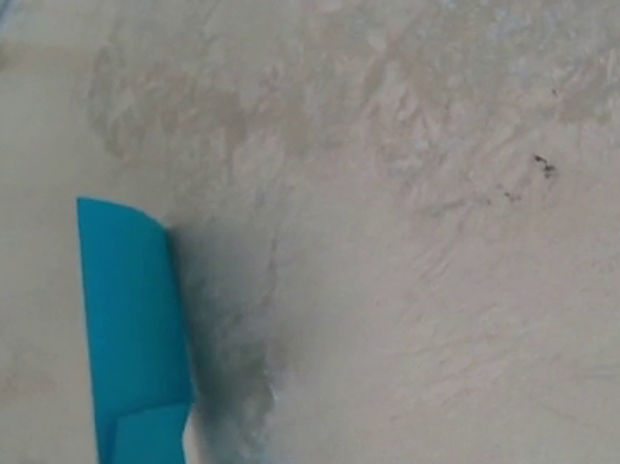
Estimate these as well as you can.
Which object has the greater depth, pixel 43,63 or pixel 332,447?
a: pixel 43,63
b: pixel 332,447
a
At what distance from the camera does pixel 27,132 appear?
a: 957 mm
b: 327 mm
c: 560 mm
c
For the log: distance between pixel 339,319 and pixel 71,361?
a: 575 mm
b: 305 mm
b
Find the distance between pixel 71,361 and the camera.
a: 4531 mm
b: 2206 mm
c: 1074 mm
d: 523 mm
d
